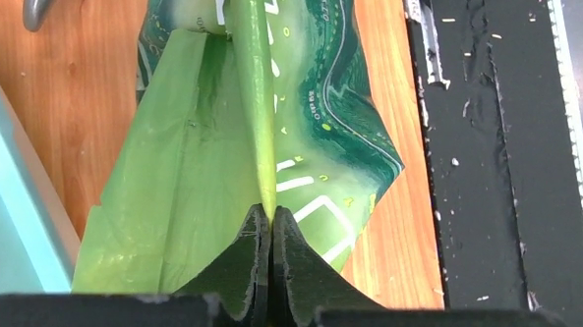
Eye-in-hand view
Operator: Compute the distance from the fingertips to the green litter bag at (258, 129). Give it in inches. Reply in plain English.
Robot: The green litter bag sits 1.4 inches from the gripper's fingertips.
